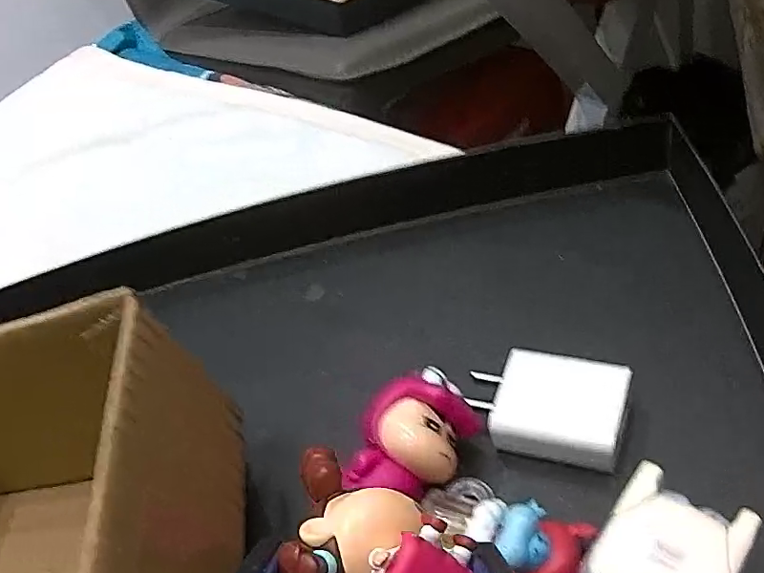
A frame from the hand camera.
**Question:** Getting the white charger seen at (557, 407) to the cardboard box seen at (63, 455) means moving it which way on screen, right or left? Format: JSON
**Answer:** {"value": "left"}

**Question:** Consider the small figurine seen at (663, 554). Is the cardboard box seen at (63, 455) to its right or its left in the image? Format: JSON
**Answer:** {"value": "left"}

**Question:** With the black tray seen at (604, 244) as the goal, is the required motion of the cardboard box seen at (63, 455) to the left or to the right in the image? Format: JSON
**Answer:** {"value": "right"}

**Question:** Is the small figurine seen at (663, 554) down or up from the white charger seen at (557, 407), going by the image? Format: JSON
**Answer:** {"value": "down"}

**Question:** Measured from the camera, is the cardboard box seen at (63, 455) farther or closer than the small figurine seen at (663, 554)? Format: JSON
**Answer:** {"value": "farther"}

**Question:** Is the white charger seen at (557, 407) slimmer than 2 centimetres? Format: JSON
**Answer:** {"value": false}

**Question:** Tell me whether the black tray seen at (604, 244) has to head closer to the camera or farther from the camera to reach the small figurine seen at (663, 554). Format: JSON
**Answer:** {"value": "closer"}

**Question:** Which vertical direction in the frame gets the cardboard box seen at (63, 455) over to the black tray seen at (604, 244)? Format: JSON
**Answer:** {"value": "up"}

